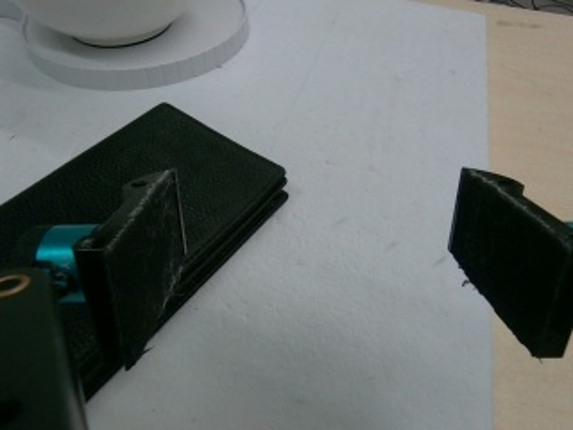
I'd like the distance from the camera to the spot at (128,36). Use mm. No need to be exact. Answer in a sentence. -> As far as I can tell, the spot at (128,36) is 255 mm from the camera.
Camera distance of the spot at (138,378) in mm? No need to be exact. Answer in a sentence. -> The depth at the spot at (138,378) is 143 mm.
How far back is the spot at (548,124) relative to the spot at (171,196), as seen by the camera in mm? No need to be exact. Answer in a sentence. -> The extra depth of the spot at (548,124) over the spot at (171,196) is 170 mm.
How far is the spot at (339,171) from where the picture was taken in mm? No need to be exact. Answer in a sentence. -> The distance from the camera to the spot at (339,171) is 214 mm.
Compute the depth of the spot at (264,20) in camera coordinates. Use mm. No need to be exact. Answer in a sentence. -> From the viewpoint of this photo, the spot at (264,20) is 326 mm away.
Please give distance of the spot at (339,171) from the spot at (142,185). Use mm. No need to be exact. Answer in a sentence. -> The distance from the spot at (339,171) to the spot at (142,185) is 135 mm.
